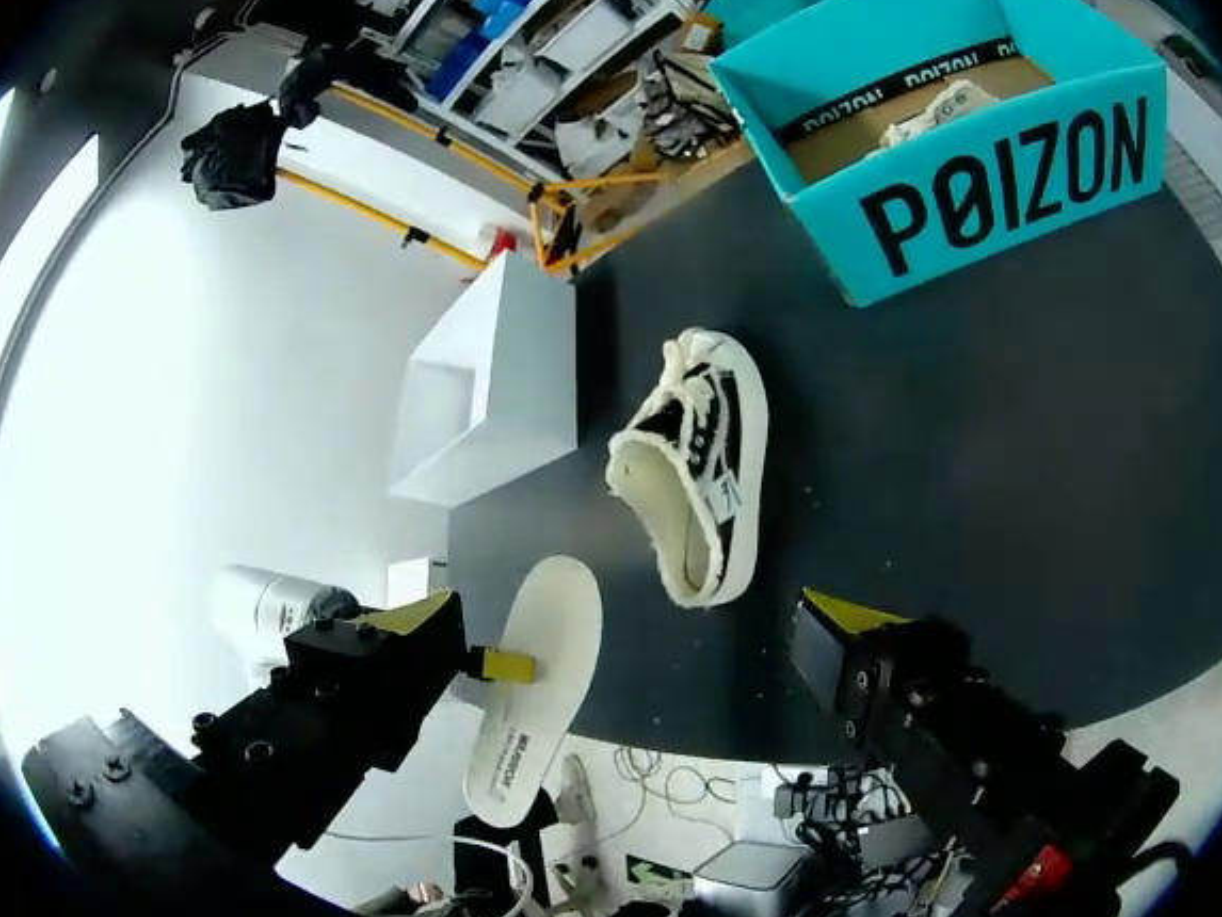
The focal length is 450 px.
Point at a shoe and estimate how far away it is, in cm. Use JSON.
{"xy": [694, 480], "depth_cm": 33.6}
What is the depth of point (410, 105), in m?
1.37
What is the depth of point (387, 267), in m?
1.77
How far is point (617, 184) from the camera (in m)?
2.00
